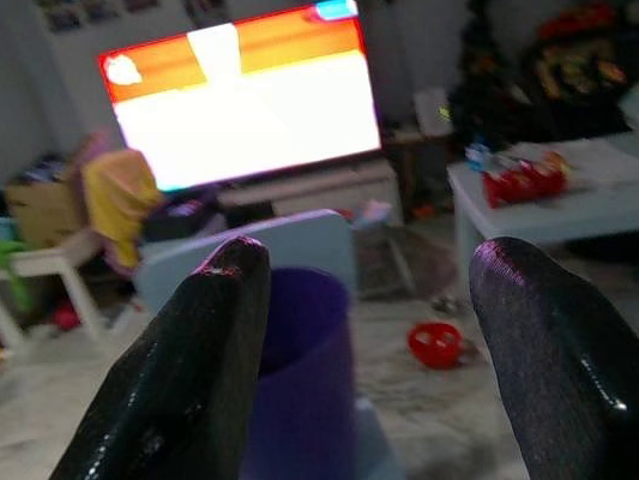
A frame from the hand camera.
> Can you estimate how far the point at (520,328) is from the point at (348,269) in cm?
Around 81.2 cm, point to point.
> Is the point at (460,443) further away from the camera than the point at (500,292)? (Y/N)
Y.
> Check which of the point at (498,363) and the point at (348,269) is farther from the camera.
My answer is the point at (348,269).
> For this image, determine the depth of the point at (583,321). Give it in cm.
Maybe 6.7 cm.
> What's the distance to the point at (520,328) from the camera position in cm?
Close to 7.9 cm.
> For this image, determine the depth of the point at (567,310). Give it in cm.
Somewhere near 6.9 cm.
